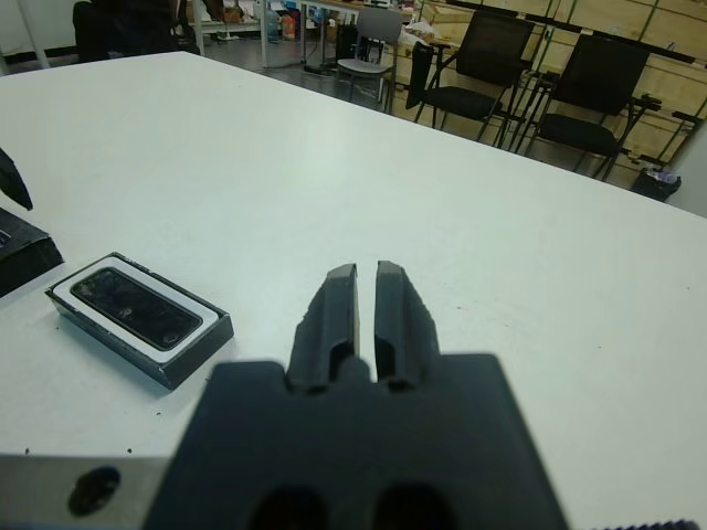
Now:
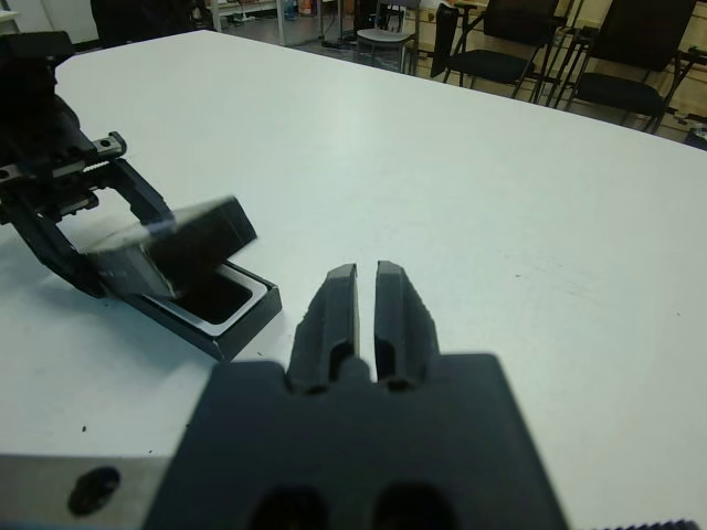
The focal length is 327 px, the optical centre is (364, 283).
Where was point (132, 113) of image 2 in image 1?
[100, 131]
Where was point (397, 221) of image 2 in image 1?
[353, 252]
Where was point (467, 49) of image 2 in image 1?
[441, 85]
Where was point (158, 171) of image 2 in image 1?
[122, 192]
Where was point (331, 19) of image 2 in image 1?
[314, 45]
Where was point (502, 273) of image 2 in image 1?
[445, 305]
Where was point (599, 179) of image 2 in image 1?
[541, 220]
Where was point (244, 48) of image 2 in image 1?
[222, 72]
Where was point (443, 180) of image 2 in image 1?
[400, 214]
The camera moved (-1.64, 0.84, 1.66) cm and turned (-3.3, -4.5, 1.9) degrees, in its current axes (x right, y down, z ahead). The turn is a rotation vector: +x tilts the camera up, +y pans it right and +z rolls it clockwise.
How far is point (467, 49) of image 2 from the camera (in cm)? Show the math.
Match in image 1: (441, 85)
Lens distortion: small
Without the rotation = (441, 85) rotated by (3.3, 4.5, -1.9) degrees = (465, 50)
Parallax in x = 465 − 467 = -2 px, too small to triangulate
Estimated depth ≈ 258.3 cm
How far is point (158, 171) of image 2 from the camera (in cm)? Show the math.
Match in image 1: (122, 192)
Lens distortion: small
Without the rotation = (122, 192) rotated by (3.3, 4.5, -1.9) degrees = (153, 184)
Parallax in y = 184 − 171 = 13 px
Pixels from centre = 184 − 283 = -99 px
Depth = (focal length × move down − pixels from centre × move ahead) / parallax = (327 × 0.84 − (-99) × 1.66) / 13 = (274.68 − (-164.34)) / 13 = 439.02 / 13 = 33.8 cm
